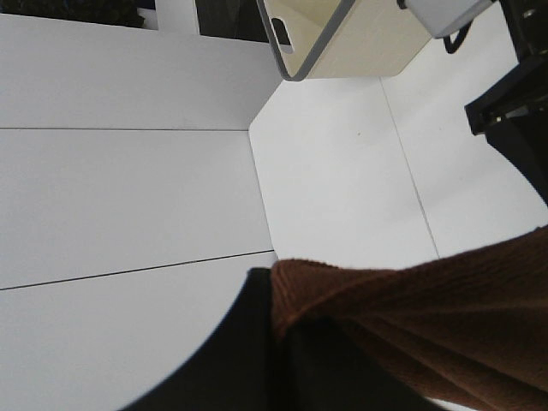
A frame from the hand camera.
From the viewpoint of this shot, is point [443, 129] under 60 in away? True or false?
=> True
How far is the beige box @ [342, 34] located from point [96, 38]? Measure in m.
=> The actual distance between the beige box @ [342, 34] and point [96, 38] is close to 0.895 m.
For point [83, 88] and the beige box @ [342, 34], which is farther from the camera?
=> Given point [83, 88] and the beige box @ [342, 34], the farther one from the lens is point [83, 88].
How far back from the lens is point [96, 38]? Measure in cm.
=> Point [96, 38] has a depth from the camera of 120.6 cm.
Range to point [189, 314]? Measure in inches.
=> In camera coordinates, point [189, 314] has a depth of 39.8 in.
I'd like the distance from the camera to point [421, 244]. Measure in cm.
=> Seen from the camera, point [421, 244] lies at a depth of 71.4 cm.
